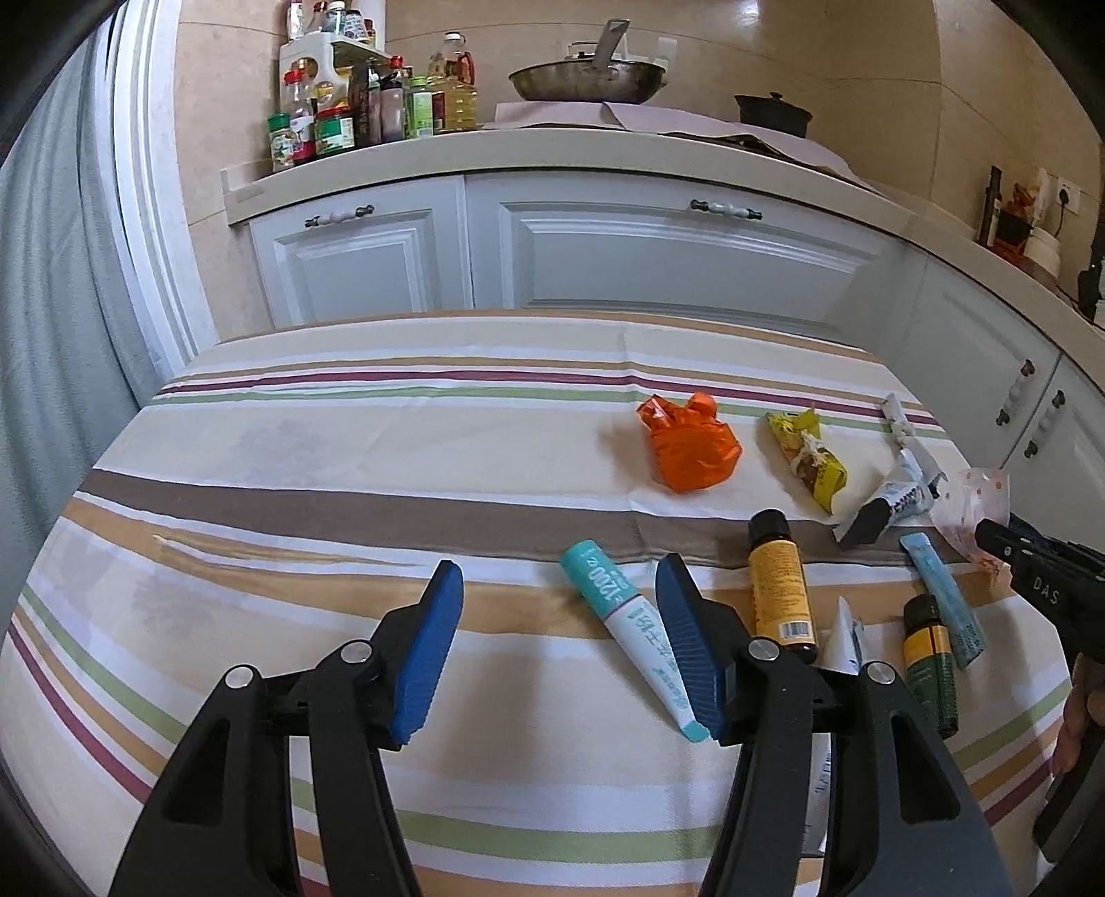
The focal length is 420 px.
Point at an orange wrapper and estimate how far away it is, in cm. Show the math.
Pixel: (696, 450)
Opposite edges: (681, 405), (710, 486)
Apparent span = sqrt((710 - 681)**2 + (486 - 405)**2) = 86 px
Actual span ~ 4.2 cm
Depth = focal length * actual span / apparent span = 420 * 4.2 / 86 = 20.5 cm
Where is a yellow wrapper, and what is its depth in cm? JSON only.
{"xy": [822, 475], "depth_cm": 19.7}
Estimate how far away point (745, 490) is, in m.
0.209
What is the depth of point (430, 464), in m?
0.219
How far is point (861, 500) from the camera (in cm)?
20.2
